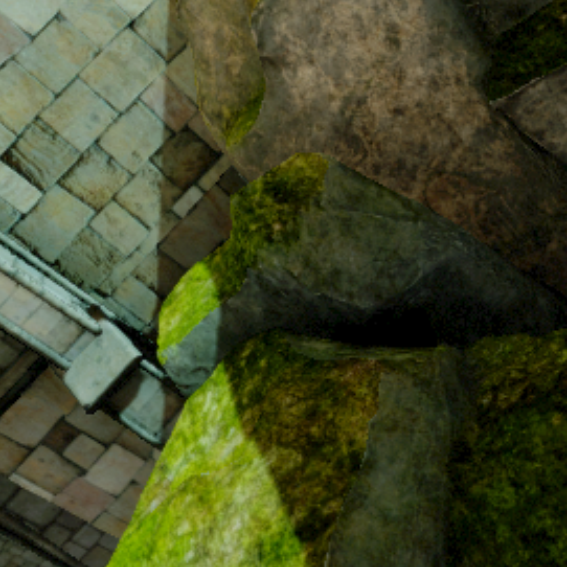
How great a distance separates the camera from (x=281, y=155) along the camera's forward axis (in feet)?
20.5

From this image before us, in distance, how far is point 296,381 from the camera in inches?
169

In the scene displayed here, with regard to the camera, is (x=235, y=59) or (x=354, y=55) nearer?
(x=354, y=55)

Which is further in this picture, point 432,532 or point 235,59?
point 235,59

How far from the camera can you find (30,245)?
849 centimetres

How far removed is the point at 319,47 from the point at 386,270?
2200mm

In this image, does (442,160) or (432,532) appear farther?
(442,160)

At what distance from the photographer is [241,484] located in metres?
3.83

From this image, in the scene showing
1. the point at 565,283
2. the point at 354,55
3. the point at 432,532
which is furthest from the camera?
the point at 565,283

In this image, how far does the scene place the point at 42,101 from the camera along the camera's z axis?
8073mm

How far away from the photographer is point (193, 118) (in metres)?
8.53

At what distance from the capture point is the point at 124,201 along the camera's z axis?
8608mm

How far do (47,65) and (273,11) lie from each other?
3.47 m

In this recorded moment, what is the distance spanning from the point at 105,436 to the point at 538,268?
20.0 feet

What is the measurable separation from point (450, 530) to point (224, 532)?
1163 mm

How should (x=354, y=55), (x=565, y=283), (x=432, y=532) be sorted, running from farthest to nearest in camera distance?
(x=565, y=283) > (x=354, y=55) > (x=432, y=532)

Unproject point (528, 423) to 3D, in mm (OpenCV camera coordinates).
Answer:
(1269, 712, 3329)

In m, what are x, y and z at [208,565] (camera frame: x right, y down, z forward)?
(-0.34, 1.42, 3.62)

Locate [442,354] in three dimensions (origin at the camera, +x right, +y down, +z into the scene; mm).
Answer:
(981, 420, 3973)

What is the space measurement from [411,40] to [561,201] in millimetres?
2021

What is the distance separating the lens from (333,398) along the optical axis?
12.9 ft

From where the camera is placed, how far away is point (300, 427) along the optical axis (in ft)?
12.8

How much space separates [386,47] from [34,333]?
5057mm
